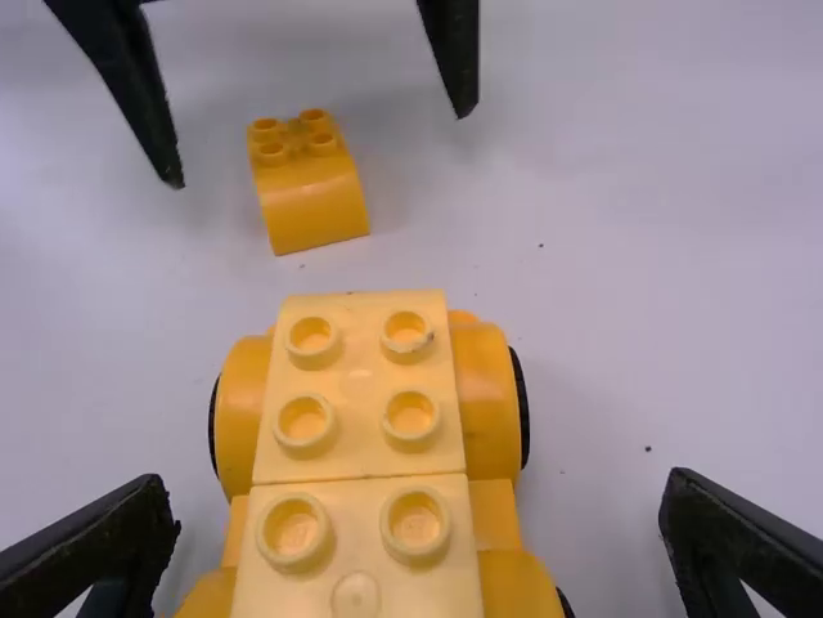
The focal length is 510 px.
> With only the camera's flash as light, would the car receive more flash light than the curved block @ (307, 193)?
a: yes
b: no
a: yes
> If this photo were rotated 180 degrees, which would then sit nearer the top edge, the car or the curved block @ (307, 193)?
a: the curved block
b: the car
b: the car
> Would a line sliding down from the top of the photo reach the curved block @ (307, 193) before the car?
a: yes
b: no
a: yes
